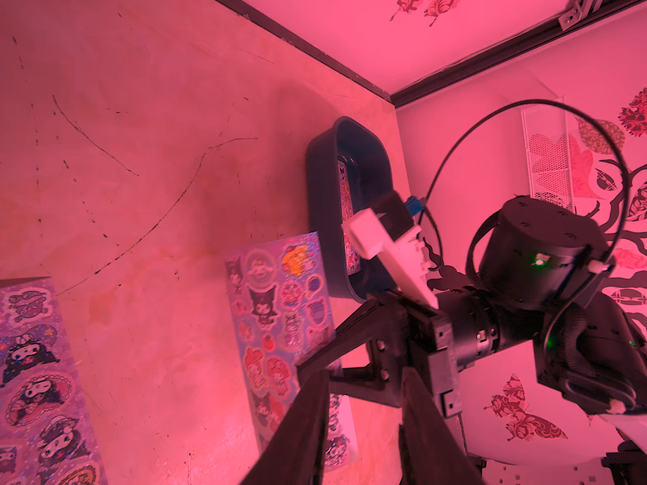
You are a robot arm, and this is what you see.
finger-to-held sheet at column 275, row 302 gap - 0.110 meters
